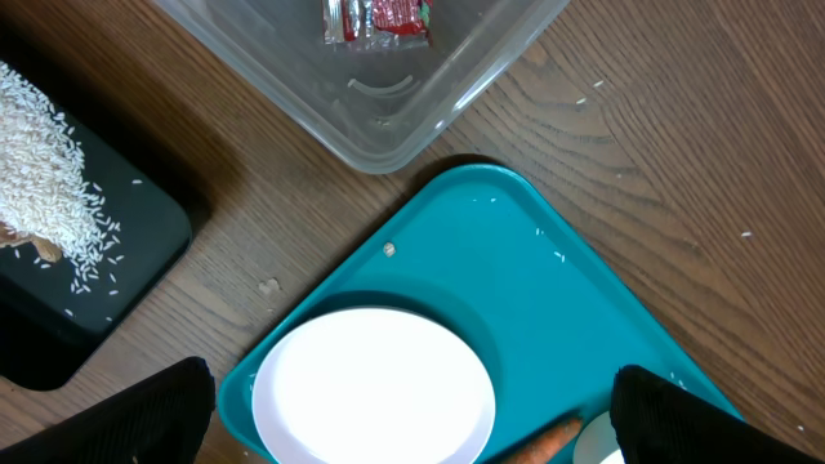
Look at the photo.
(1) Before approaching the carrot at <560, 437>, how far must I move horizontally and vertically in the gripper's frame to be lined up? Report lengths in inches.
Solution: right by 4.7 / down by 9.0
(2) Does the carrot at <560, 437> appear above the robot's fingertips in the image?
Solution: no
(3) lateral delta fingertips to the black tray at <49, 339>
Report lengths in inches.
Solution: left by 10.9
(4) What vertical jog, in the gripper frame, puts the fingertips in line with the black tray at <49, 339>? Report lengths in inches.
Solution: down by 5.5
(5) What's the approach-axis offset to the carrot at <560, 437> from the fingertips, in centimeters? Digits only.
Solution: 16.2
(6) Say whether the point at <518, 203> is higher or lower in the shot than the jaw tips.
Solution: higher
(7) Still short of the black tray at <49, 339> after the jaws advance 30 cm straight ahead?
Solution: no
